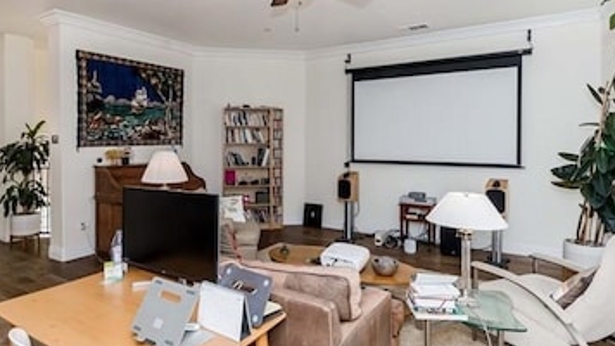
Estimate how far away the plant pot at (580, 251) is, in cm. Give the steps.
Edges: (562, 248), (601, 255)
Real size ≈ 36.4 cm
Size in pixels = √((601 − 562)² + (255 − 248)²) = 40 px
Focal length ≈ 410 px
Distance = focal length × real size / size in pixels = 410 × 36.4 / 40 = 373.1 cm
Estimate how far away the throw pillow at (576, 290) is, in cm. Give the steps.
Edges: (557, 304), (596, 267)
Real size ≈ 31.9 cm
Size in pixels = √((596 − 557)² + (304 − 267)²) = 54 px
Distance = focal length × real size / size in pixels = 410 × 31.9 / 54 = 242.2 cm
